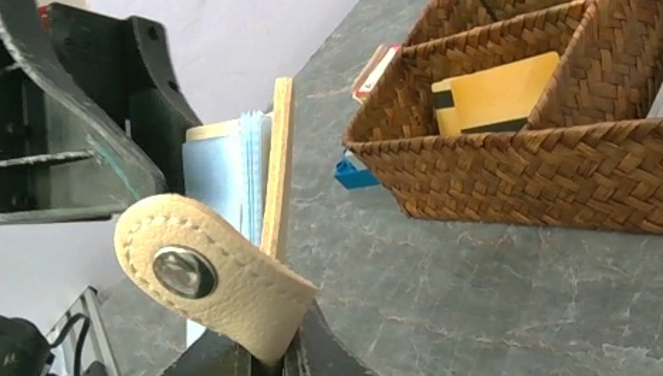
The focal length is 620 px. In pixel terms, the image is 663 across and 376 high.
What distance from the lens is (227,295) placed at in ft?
0.283

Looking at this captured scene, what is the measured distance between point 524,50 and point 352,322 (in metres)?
0.206

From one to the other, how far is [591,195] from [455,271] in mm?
102

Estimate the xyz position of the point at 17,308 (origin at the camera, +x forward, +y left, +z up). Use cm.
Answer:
(77.9, 42.0, -16.1)

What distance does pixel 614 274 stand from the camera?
31.5 centimetres

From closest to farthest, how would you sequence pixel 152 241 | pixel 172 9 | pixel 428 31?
pixel 152 241 → pixel 428 31 → pixel 172 9

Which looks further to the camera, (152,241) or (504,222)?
(504,222)

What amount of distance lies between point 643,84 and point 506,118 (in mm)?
82

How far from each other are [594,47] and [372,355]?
21.5 cm

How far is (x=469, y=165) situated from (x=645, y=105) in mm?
108

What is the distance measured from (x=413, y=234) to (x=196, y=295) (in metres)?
0.363

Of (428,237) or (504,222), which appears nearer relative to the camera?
(504,222)

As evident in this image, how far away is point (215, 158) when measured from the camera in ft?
0.795

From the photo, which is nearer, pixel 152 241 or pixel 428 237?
pixel 152 241

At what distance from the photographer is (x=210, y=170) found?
0.243 m

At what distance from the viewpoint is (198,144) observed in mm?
255

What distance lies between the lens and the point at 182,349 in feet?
1.791

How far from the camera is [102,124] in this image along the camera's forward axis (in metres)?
0.225

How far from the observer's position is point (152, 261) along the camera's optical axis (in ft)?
0.263

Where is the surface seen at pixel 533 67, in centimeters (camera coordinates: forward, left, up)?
(39.5, -12.3, 7.4)

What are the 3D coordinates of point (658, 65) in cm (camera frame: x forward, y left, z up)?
(37.7, -18.8, 7.0)

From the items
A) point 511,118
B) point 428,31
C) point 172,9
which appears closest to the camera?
point 511,118

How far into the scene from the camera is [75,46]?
0.278 meters
